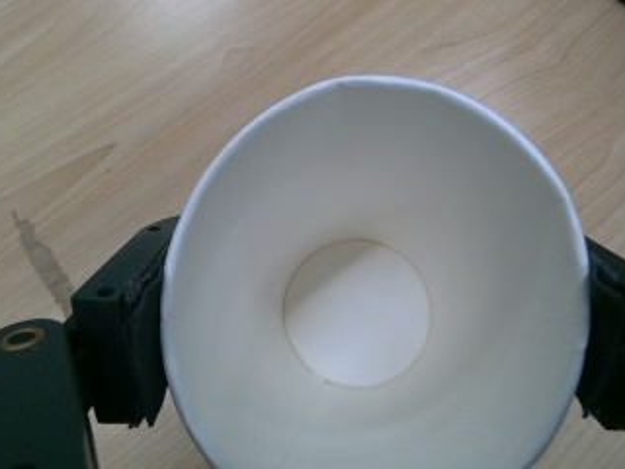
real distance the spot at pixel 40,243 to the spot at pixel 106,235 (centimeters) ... 2.8
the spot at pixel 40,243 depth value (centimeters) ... 18.0
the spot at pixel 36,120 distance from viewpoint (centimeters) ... 19.8
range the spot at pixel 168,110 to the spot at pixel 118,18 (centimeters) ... 6.4
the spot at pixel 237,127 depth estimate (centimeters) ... 19.9
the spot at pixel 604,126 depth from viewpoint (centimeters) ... 20.5
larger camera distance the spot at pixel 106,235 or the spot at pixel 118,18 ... spot at pixel 118,18
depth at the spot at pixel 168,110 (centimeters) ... 20.1
